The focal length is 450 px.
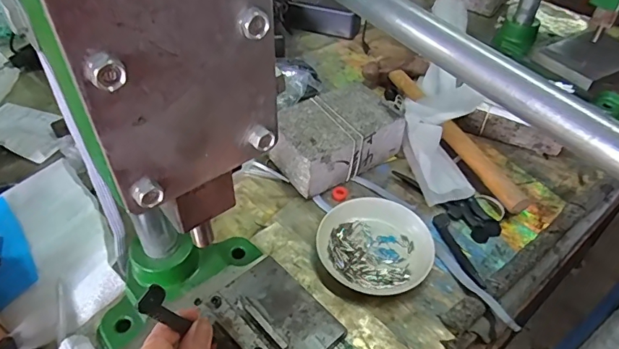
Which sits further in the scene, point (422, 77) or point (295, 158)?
point (422, 77)

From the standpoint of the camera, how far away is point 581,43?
2.219 ft

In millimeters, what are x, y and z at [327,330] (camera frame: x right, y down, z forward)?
(15, 126, 362)

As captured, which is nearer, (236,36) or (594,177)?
(236,36)

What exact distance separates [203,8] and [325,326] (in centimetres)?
28.1

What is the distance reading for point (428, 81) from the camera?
671 mm

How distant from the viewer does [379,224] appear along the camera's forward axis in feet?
1.621

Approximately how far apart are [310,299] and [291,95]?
325mm

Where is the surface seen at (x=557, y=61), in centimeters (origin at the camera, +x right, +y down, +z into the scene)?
(36.6, -16.7, 66.2)

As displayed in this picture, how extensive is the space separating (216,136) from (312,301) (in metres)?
0.230

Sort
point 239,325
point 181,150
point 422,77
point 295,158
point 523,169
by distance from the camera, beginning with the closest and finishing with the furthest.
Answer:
point 181,150 → point 239,325 → point 295,158 → point 523,169 → point 422,77

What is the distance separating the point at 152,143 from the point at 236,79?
0.042 m

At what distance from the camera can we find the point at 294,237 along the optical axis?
0.484m

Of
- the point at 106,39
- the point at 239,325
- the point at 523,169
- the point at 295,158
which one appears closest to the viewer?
the point at 106,39

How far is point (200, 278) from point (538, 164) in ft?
1.452

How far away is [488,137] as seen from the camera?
61.4 centimetres

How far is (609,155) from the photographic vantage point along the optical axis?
14.5 centimetres

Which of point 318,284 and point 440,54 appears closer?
point 440,54

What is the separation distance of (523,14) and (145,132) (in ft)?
2.409

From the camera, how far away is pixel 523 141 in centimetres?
59.8

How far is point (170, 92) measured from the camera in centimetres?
16.4

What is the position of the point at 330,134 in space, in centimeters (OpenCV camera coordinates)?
(2.5, -4.7, 52.1)

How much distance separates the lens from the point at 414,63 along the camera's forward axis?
69.9 centimetres
